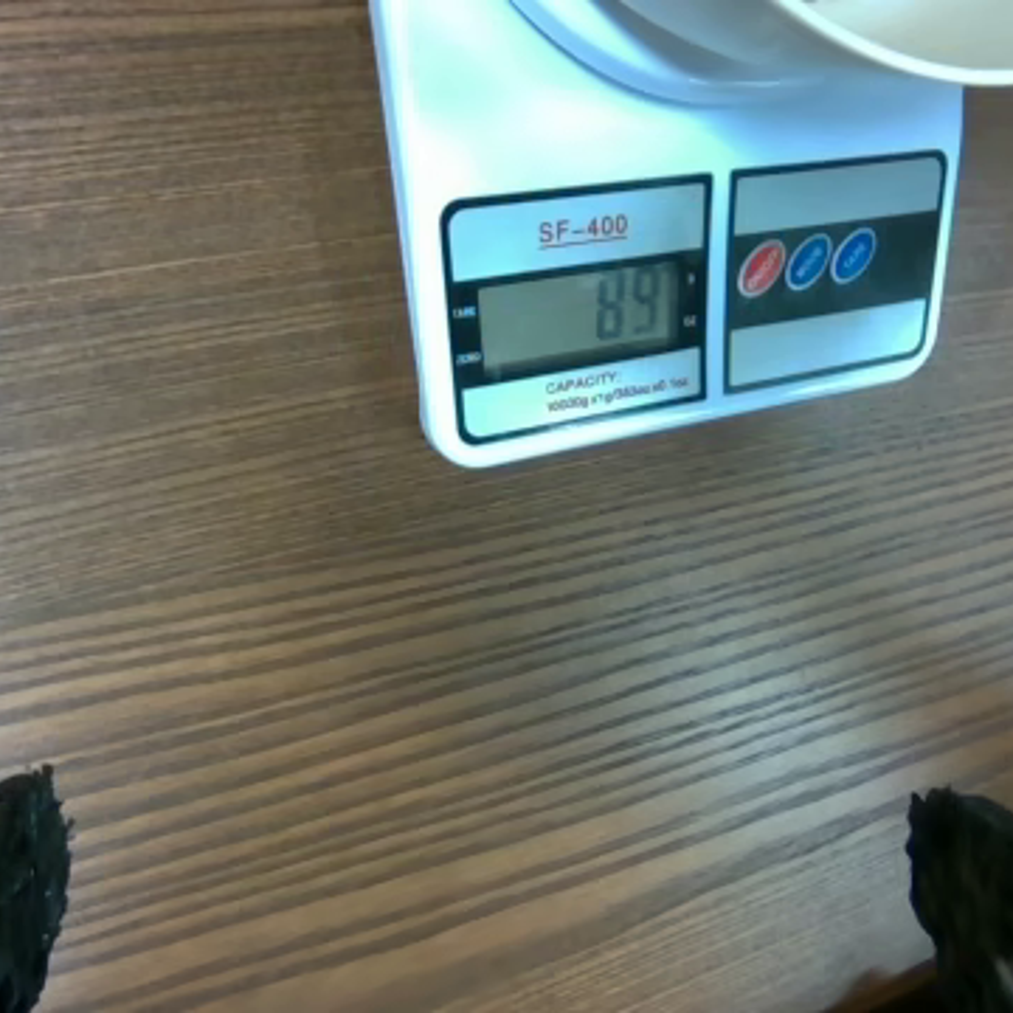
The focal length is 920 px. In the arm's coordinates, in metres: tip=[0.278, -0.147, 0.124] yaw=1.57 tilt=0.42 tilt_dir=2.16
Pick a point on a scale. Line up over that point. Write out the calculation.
Scale: pixel (673, 206)
Spot straight below the gripper: (305, 522)
Gap right in the picture ≈ 0.085 m
Gap up in the picture ≈ 0.075 m
Picture right, in the arm's axes = (cos(yaw), sin(yaw)) = (cos(1.57), sin(1.57)) = (0.001, 1.000)
Picture up, in the arm's axes = (-sin(yaw), cos(yaw)) = (-1.000, 0.001)
Move = gap right * picture right + gap up * picture up = 0.085 * (0.001, 1.000) + 0.075 * (-1.000, 0.001) = (-0.075, 0.085) m
Target = tip + move = (0.278, -0.147) + (-0.075, 0.085) = (0.203, -0.062) m
Length of the move = sqrt((-0.075)^2 + 0.085^2) = 0.113 m
Lined up before the move (within 0.02 m)? 0.113 >= 0.02, so no
